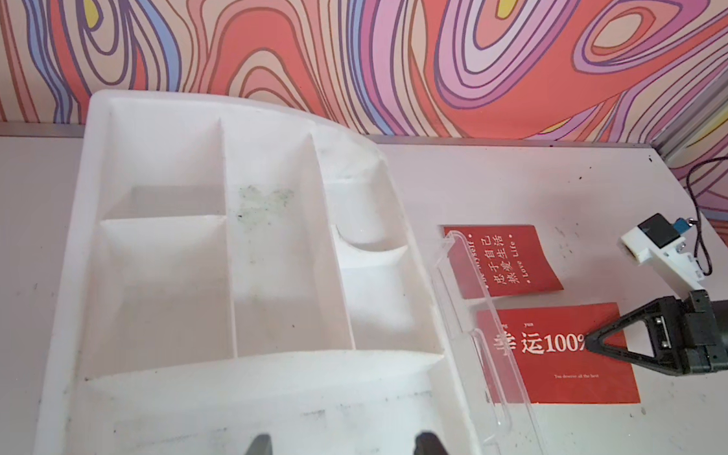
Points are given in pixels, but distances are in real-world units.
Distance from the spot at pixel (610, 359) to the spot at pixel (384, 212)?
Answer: A string stretched from the spot at pixel (384, 212) to the spot at pixel (610, 359) would measure 40.8 centimetres.
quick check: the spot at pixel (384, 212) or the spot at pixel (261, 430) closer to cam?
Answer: Comparing the spot at pixel (384, 212) and the spot at pixel (261, 430), the smaller distance from the camera belongs to the spot at pixel (261, 430).
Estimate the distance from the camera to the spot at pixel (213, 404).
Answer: The spot at pixel (213, 404) has a depth from the camera of 18.7 centimetres.
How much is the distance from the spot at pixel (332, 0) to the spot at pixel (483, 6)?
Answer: Measured in 3D, the distance from the spot at pixel (332, 0) to the spot at pixel (483, 6) is 19.5 centimetres.
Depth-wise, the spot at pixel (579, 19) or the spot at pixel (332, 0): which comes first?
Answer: Between the spot at pixel (332, 0) and the spot at pixel (579, 19), the nearer to the camera turns out to be the spot at pixel (332, 0).
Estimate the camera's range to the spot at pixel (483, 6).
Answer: The estimated depth of the spot at pixel (483, 6) from the camera is 54.5 centimetres.
